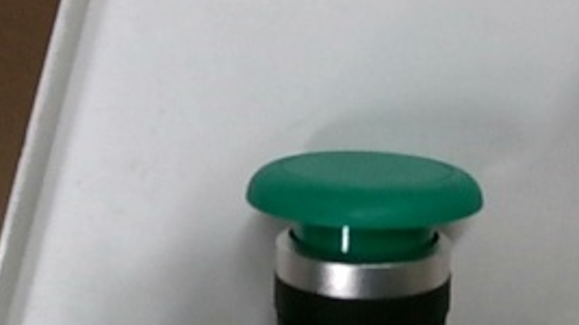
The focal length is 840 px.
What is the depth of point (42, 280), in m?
0.164
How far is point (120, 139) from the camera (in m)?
0.163
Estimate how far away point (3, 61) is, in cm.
23.8
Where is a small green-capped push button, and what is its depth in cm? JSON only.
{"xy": [361, 204], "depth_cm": 13.3}
